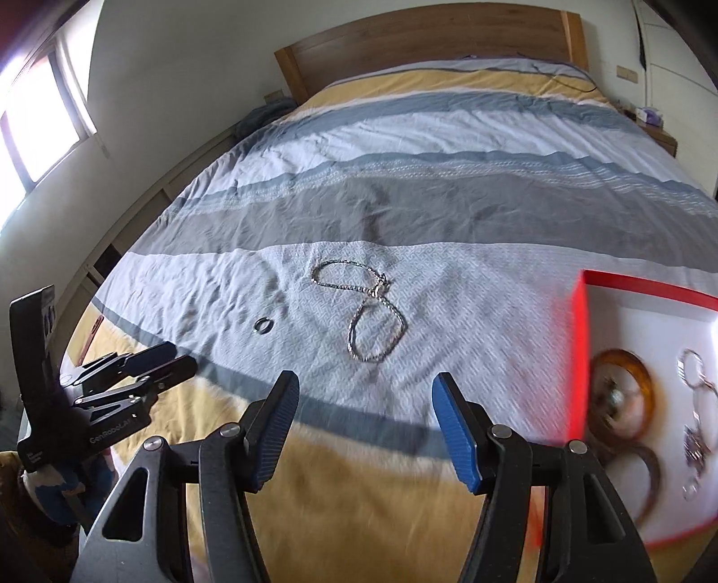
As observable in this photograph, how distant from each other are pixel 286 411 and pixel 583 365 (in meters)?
0.177

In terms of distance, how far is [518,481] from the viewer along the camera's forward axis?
0.052m

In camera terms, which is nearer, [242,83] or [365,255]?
[365,255]

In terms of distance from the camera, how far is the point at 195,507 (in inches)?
6.45

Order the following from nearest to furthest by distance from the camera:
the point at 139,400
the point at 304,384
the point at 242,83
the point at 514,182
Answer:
the point at 139,400, the point at 304,384, the point at 514,182, the point at 242,83

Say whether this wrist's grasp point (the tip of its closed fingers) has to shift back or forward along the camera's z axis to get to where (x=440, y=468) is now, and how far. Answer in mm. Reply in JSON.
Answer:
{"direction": "forward", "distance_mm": 28}

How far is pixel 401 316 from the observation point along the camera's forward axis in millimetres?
243

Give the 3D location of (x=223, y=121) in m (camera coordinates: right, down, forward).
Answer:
(-0.981, -1.277, 1.411)

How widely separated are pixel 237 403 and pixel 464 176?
15.91 inches

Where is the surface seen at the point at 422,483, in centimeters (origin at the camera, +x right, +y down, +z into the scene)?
(3.8, 11.8, 15.5)

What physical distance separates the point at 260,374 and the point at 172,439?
0.136 m

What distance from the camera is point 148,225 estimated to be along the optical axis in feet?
3.809

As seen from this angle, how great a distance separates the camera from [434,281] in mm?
250

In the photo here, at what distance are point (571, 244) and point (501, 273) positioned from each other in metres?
0.093

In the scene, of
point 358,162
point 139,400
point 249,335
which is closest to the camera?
point 139,400

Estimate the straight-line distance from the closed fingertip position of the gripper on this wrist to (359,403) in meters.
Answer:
0.084

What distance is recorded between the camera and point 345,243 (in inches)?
12.62

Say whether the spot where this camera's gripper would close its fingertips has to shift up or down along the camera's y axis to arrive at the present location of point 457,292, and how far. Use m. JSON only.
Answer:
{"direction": "up", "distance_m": 0.049}

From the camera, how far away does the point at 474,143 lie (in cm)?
42.3

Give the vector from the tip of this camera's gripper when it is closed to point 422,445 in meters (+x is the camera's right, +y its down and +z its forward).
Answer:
(0.038, 0.060, 0.042)

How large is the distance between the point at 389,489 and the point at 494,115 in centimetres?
76.7

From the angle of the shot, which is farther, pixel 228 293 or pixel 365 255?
pixel 228 293

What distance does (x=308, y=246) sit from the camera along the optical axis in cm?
34.1

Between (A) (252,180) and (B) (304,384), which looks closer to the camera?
(B) (304,384)

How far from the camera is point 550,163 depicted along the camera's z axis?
0.325m

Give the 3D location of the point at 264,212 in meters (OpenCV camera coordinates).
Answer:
(-0.185, -0.170, 0.463)

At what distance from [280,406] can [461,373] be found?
0.145 meters
